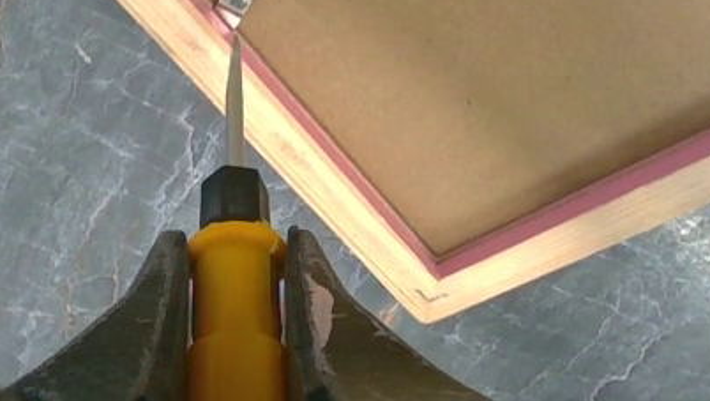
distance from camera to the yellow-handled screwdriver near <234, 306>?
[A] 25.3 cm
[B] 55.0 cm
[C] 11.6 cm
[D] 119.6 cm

C

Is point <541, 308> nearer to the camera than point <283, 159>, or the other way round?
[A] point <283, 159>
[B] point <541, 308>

A

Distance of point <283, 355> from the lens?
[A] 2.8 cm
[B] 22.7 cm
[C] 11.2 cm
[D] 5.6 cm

C

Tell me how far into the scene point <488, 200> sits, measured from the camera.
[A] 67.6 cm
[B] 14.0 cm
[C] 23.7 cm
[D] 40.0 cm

C

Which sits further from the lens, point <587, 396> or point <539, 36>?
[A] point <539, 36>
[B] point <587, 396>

B

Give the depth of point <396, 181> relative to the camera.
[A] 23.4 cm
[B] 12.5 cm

A

